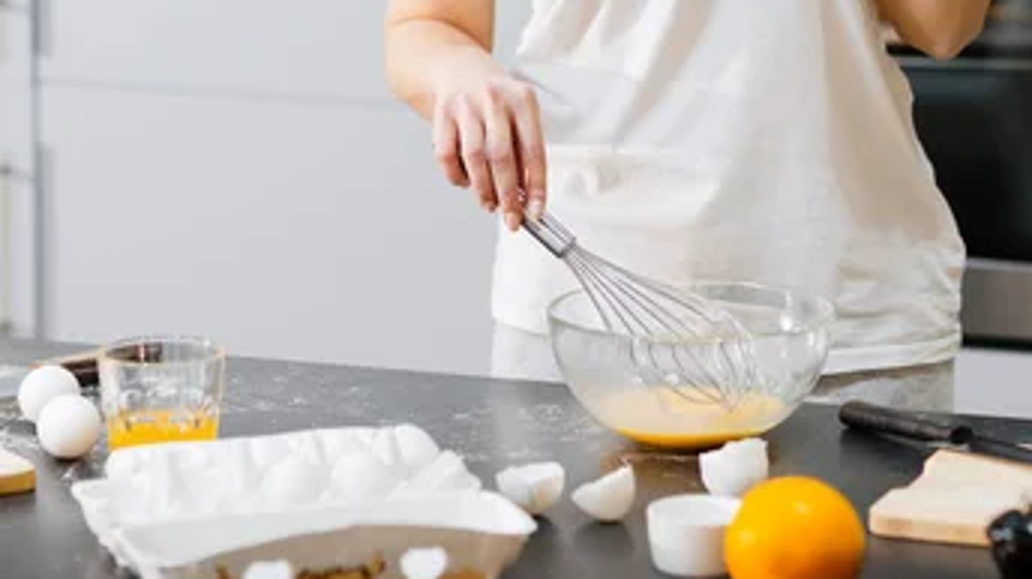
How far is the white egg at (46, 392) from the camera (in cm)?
246.0
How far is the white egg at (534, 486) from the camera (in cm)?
226.0
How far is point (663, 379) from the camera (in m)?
2.370
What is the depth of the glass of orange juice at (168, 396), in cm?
236.6
